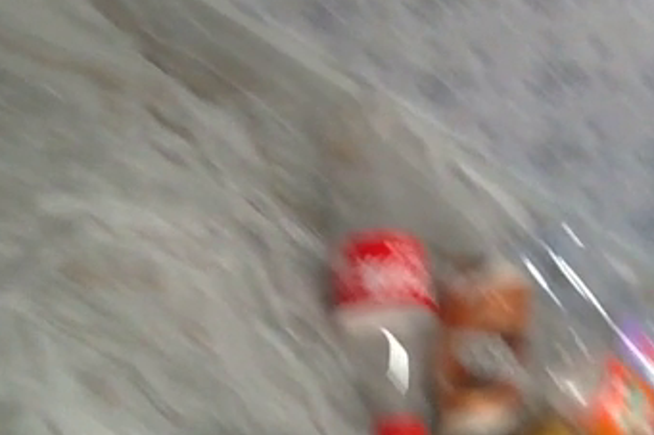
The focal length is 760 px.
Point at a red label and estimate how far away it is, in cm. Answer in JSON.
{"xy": [382, 269], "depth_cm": 46.8}
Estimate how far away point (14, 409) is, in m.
0.390
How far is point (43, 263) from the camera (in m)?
0.435
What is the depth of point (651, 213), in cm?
65.0
